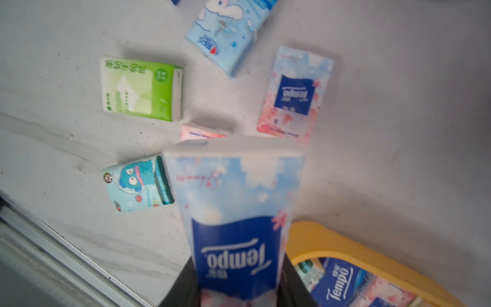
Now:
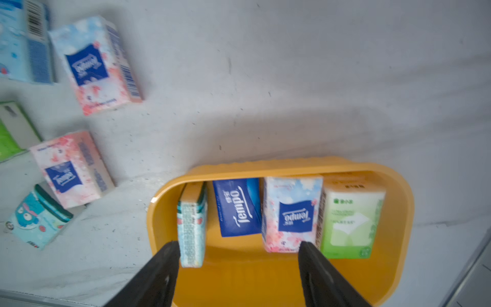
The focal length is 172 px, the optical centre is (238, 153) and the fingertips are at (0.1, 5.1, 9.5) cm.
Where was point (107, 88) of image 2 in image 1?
[297, 123]
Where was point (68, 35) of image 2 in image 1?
[297, 61]
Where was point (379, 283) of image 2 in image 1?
out of view
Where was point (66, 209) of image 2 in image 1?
[171, 194]
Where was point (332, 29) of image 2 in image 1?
out of view
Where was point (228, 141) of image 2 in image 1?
[348, 214]
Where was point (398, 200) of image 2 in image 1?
out of view
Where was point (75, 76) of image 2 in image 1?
[278, 97]
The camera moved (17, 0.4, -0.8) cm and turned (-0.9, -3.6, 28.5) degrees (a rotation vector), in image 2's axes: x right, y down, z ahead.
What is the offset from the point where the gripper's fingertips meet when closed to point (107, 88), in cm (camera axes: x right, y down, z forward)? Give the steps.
Match in image 1: (297, 123)
Lens distortion: small
With the camera's turn undone = (297, 123) rotated by (0.9, 3.6, -28.5) degrees = (286, 92)
Shift in x = 286 - 107 = 179 px
Pixels from centre = 286 - 238 = 48 px
Depth = (focal length × move right - pixels from centre × move ahead) / shift = (172 × 17 - 48 × (-0.8)) / 179 = (2924 - (-38.4)) / 179 = 2962.4 / 179 = 16.5 cm
Right of the camera ≈ -12.6 cm
Down from the camera ≈ -5.8 cm
From the fingertips = (right, down, depth) - fingertips = (-12.6, -5.8, 16.5) - (0.1, 5.1, 9.5) = (-12.7, -10.9, 7.0) cm
If I closed now, would that point be between the fingertips? no
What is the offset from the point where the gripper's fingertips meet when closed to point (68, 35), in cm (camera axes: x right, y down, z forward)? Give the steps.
Match in image 1: (297, 61)
Lens distortion: small
With the camera's turn undone = (297, 61) rotated by (0.9, 3.6, -28.5) degrees = (256, 36)
Shift in x = 256 - 68 = 188 px
Pixels from centre = 256 - 238 = 18 px
Depth = (focal length × move right - pixels from centre × move ahead) / shift = (172 × 17 - 18 × (-0.8)) / 188 = (2924 - (-14.4)) / 188 = 2938.4 / 188 = 15.6 cm
Right of the camera ≈ -15.5 cm
Down from the camera ≈ -10.0 cm
From the fingertips = (right, down, depth) - fingertips = (-15.5, -10.0, 15.6) - (0.1, 5.1, 9.5) = (-15.6, -15.1, 6.1) cm
If I closed now, would that point be between the fingertips? no
